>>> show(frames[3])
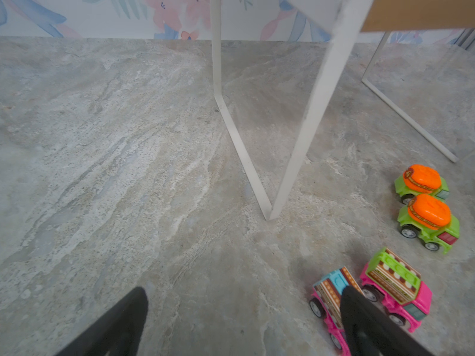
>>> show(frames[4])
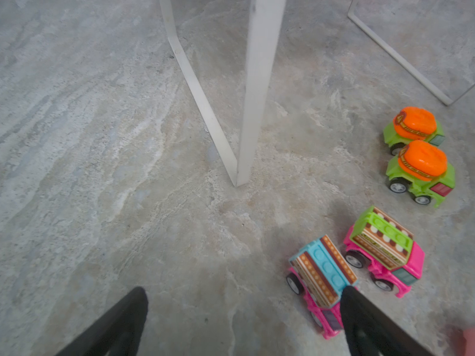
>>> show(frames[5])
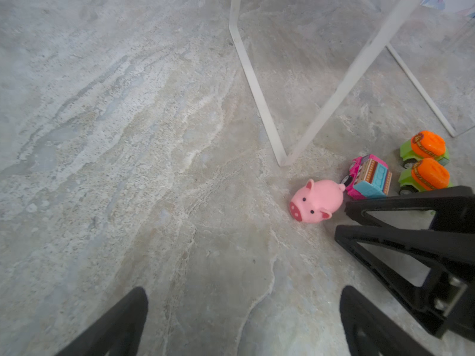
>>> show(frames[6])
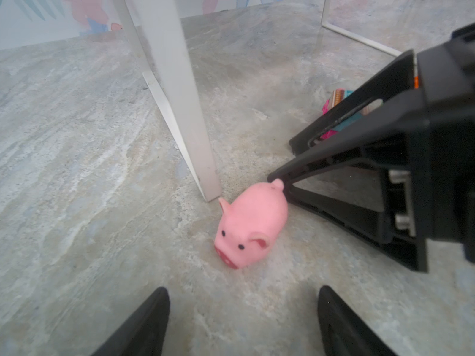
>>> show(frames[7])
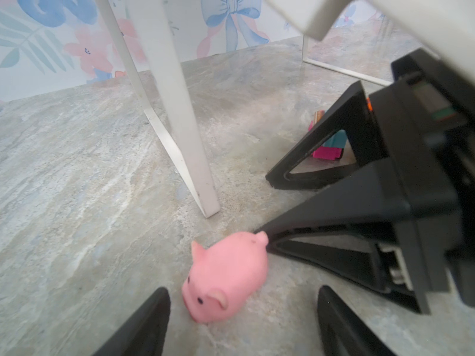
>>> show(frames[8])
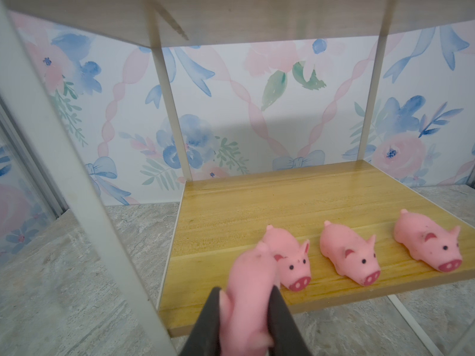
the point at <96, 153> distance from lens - 54 cm
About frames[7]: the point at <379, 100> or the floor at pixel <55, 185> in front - The point at <379, 100>
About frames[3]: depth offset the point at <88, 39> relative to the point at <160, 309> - 23 cm
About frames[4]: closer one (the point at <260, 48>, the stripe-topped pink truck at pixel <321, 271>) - The point at <260, 48>
